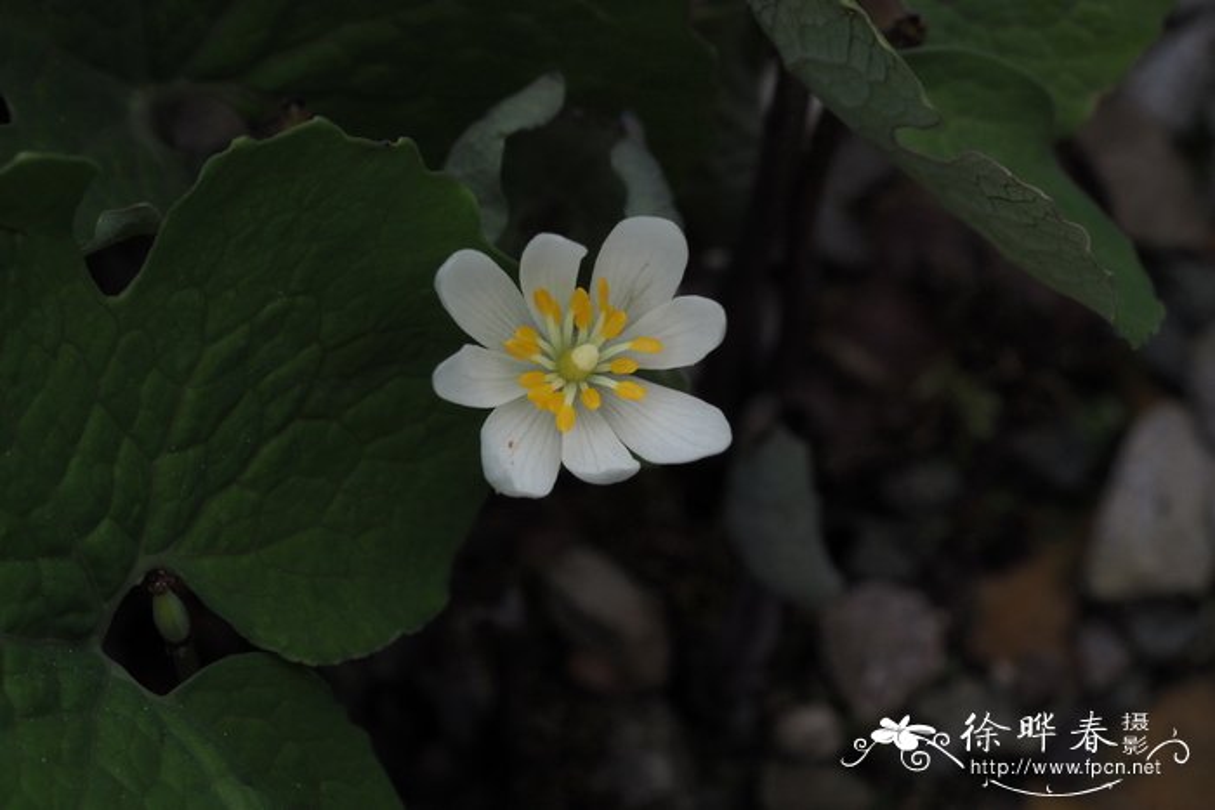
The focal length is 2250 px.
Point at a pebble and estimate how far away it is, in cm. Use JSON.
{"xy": [606, 621], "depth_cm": 38.1}
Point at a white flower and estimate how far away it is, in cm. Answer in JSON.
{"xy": [582, 359], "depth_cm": 28.9}
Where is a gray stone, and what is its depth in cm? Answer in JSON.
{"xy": [882, 646], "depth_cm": 39.4}
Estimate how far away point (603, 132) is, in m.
0.33
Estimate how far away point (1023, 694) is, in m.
0.39
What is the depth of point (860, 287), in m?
0.42
